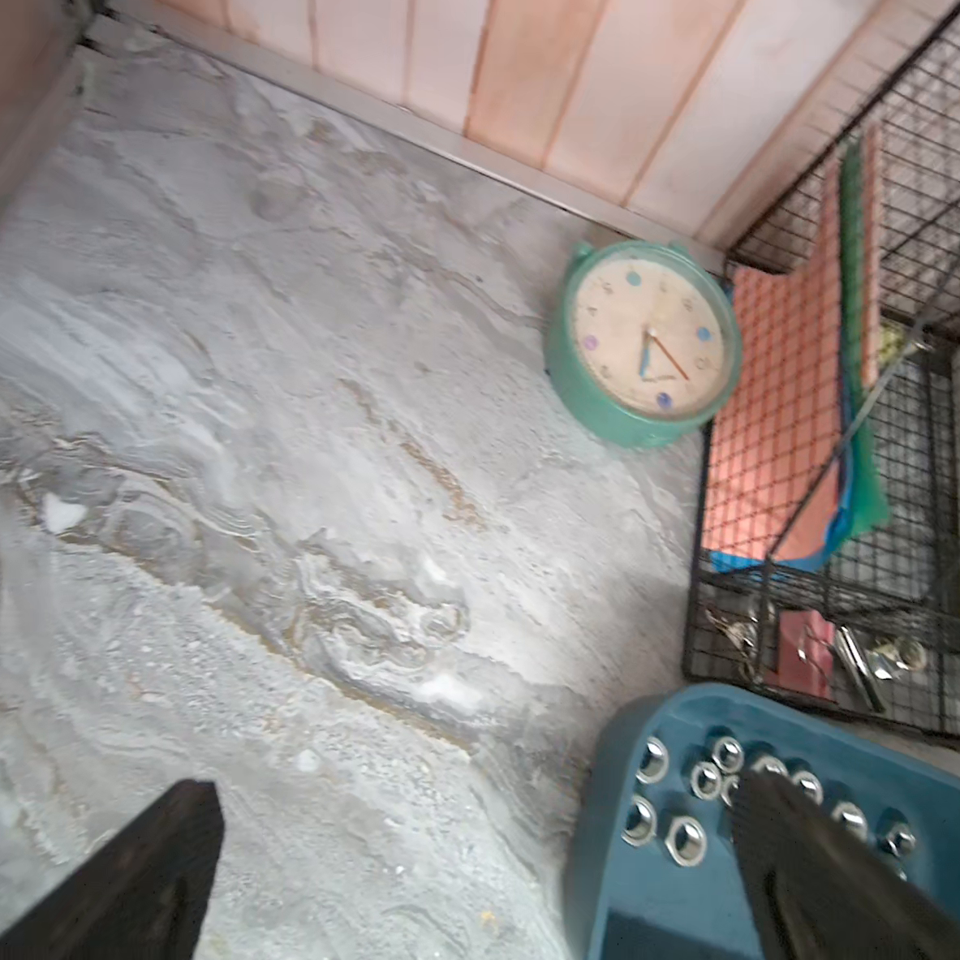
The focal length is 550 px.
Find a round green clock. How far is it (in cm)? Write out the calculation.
Position in the image: (645, 336)
Edges: (615, 441), (677, 248)
Span in the image = sqrt((677 - 615)^2 + (441 - 248)^2) = 203 px
Physical span ≈ 13.0 cm
Distance from the camera = focal length * physical span / span in the image = 550 * 13.0 / 203 = 35.2 cm
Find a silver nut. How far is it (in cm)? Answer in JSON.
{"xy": [688, 836], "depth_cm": 30.4}
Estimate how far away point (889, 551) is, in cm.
37.9
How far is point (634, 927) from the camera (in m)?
0.29
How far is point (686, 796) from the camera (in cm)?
31.1
